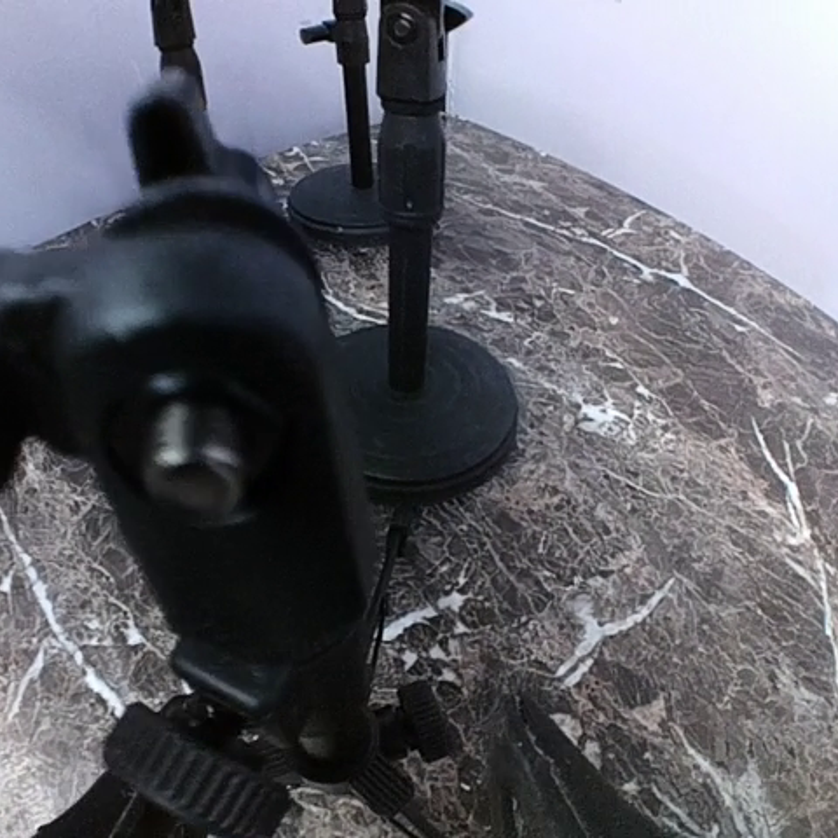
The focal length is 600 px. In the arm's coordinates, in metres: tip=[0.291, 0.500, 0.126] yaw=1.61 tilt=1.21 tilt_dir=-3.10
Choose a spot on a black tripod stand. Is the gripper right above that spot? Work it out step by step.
Black tripod stand: at (435, 402)
Where the gripper would land: (352, 760)
Error right in the image ≈ 0.038 m
Error up in the image ≈ 0.166 m
Image right, in the arm's axes = (cos(yaw), sin(yaw)) = (cos(1.61), sin(1.61)) = (-0.039, 0.999)
Image up, in the arm's axes = (-sin(yaw), cos(yaw)) = (-0.999, -0.039)
Move = error right · image right + error up · image up = 0.038 · (-0.039, 0.999) + 0.166 · (-0.999, -0.039) = (-0.167, 0.031) m
New position = tip + move = (0.291, 0.500) + (-0.167, 0.031) = (0.124, 0.531) m
Length of the move = √((-0.167)² + 0.031²) = 0.170 m
Lined up (within 0.02 m)? 0.170 ≥ 0.02, so no
